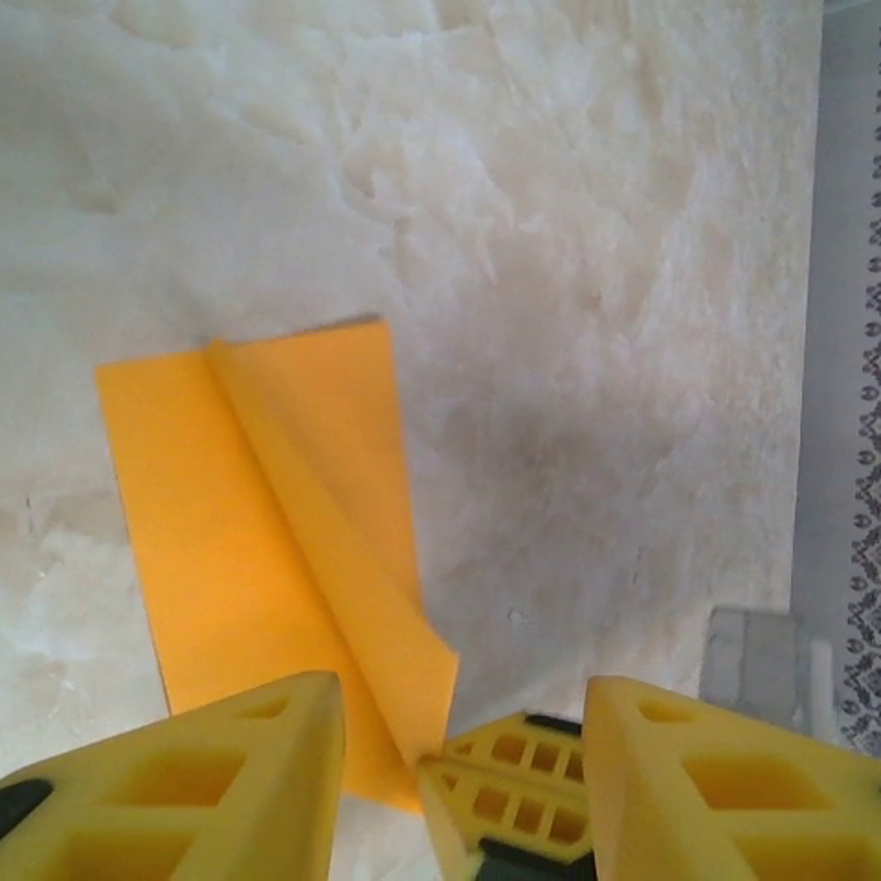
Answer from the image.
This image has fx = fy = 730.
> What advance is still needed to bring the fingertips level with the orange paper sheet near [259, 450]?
11.0 centimeters.
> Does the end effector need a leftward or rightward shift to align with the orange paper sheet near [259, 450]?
Left.
